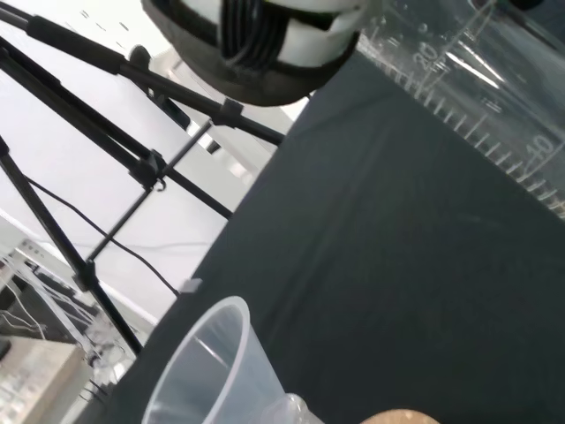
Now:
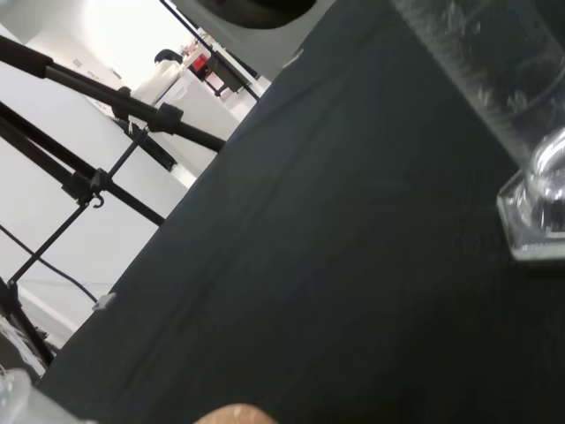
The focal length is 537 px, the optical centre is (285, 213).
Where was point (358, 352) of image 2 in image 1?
[482, 369]
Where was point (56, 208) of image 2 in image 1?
[85, 173]
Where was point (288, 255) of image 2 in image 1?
[391, 273]
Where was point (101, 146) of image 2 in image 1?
[126, 111]
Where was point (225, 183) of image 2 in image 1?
[298, 184]
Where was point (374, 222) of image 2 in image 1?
[477, 256]
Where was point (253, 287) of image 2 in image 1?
[361, 297]
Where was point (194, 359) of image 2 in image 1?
[315, 354]
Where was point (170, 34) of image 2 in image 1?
out of view
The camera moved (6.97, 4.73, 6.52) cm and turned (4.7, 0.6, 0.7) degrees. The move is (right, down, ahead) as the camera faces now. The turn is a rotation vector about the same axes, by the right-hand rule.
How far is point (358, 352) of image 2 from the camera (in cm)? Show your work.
In image 1: (482, 369)
Lens distortion: small
Corrected for the turn = (482, 369) rotated by (-4.7, -0.6, -0.7) degrees = (483, 415)
Disparity in x = 483 - 358 = 125 px
Pixels from centre = 483 - 285 = 198 px
Depth = (focal length * move right - pixels from centre * move ahead) / disparity = (537 * 6.97 - 198 * 6.52) / 125 = (3742.89 - 1290.96) / 125 = 2451.93 / 125 = 19.6 cm
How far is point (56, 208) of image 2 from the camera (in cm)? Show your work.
In image 1: (85, 173)
Lens distortion: small
Corrected for the turn = (85, 173) rotated by (-4.7, -0.6, -0.7) degrees = (79, 220)
Disparity in x = 79 - 56 = 23 px
Pixels from centre = 79 - 285 = -206 px
Depth = (focal length * move right - pixels from centre * move ahead) / disparity = (537 * 6.97 - (-206) * 6.52) / 23 = (3742.89 - (-1343.12)) / 23 = 5086.01 / 23 = 221.1 cm
